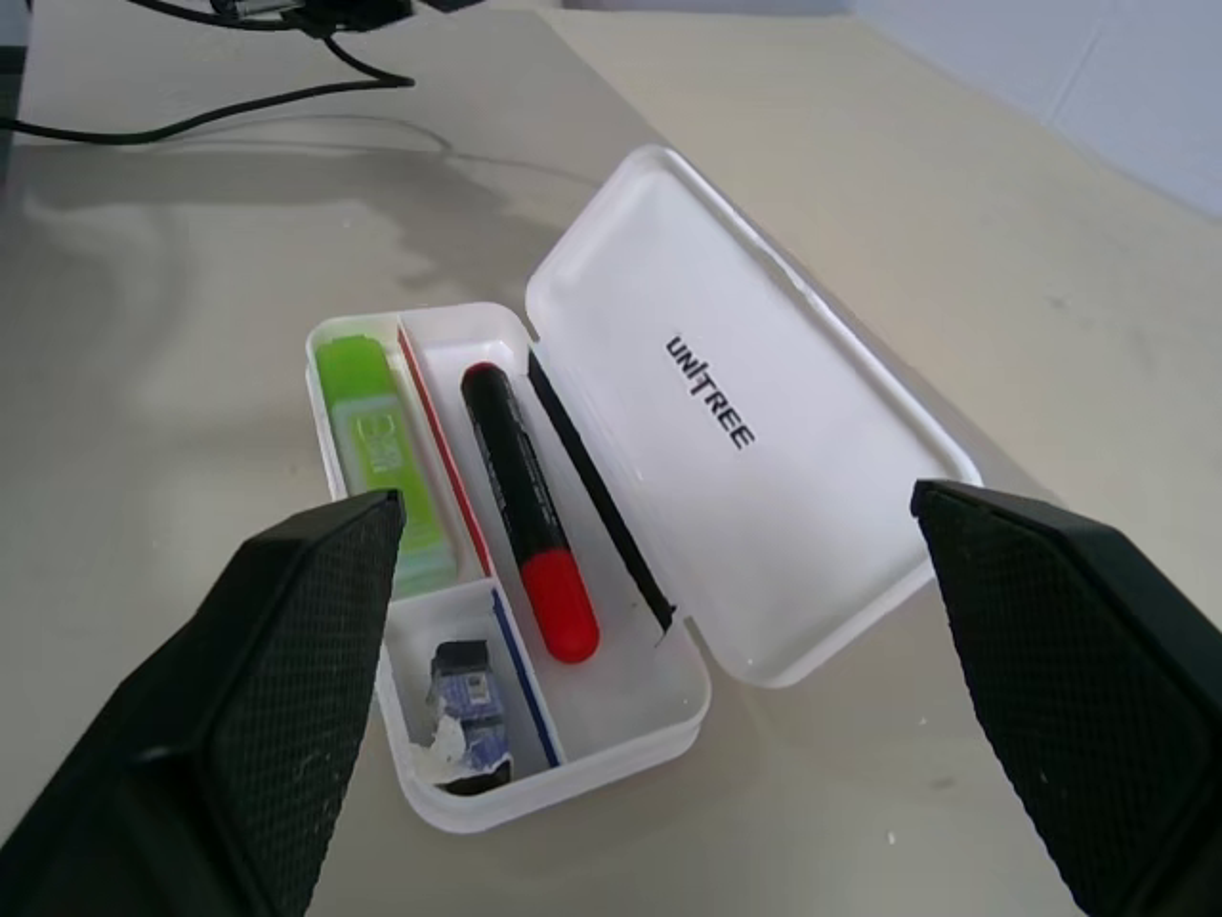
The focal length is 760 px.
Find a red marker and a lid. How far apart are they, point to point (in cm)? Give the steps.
Red marker: pixel (548, 572), depth ≈ 23.4 cm
Lid: pixel (757, 447), depth ≈ 23.0 cm
Offset across the image ≈ 7.5 cm
Depth offset = 23.4 − 23.0 = 0.4 cm
Distance = √(offset across the image² + depth offset²) = √(7.5² + 0.4²) = 7.5 cm
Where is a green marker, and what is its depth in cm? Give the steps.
Position in the image: (367, 415)
Edge pixels: (344, 478), (414, 454)
Span in the image = √((414 − 344)² + (478 − 454)²) = 74 px
True span ≈ 2.4 cm
Depth = focal length × true span / span in the image = 760 × 2.4 / 74 = 24.6 cm
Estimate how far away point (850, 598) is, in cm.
19.9
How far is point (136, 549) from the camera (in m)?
0.232
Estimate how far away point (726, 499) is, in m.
0.233
